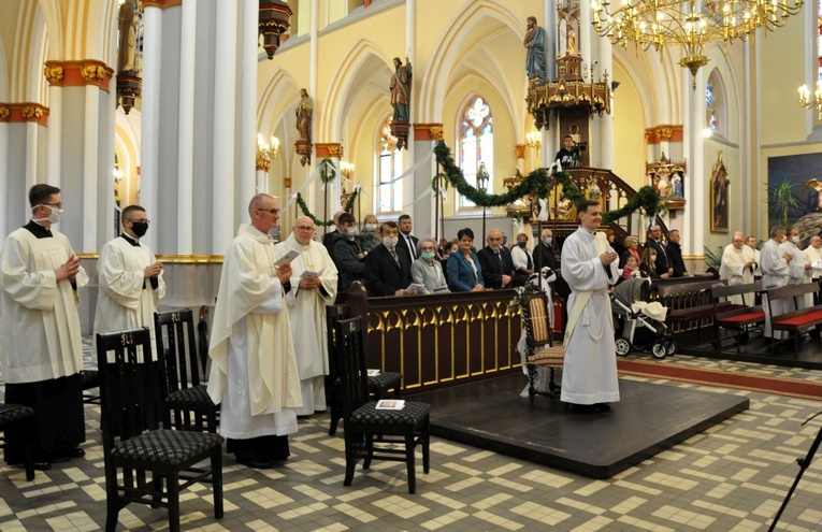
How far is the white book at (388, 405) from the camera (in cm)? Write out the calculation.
Opposite edges: (376, 404), (405, 405)
True span ≈ 18.0 cm
Apparent span = √((405 − 376)² + (405 − 404)²) = 29 px
Focal length ≈ 660 px
Distance from the camera = focal length × true span ÷ apparent span = 660 × 18.0 ÷ 29 = 409.7 cm
